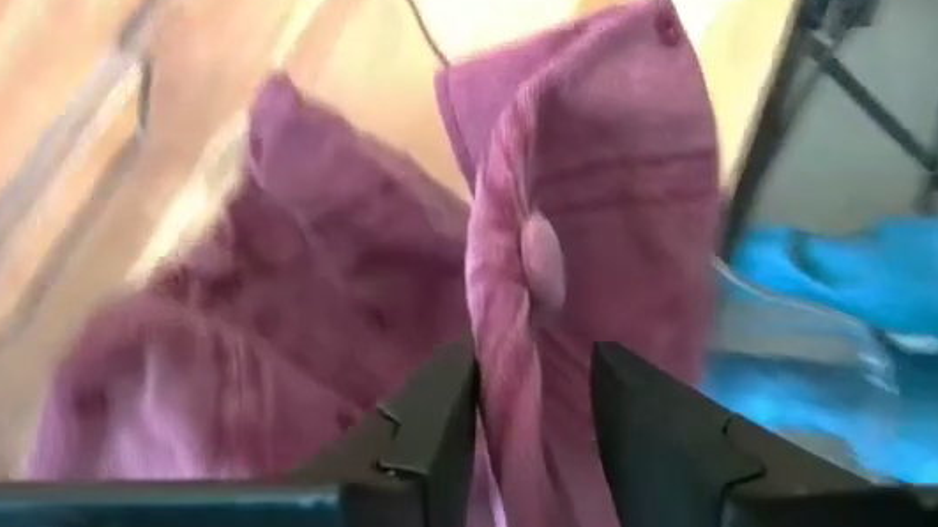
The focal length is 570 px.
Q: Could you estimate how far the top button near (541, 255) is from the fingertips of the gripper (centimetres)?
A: 2.2
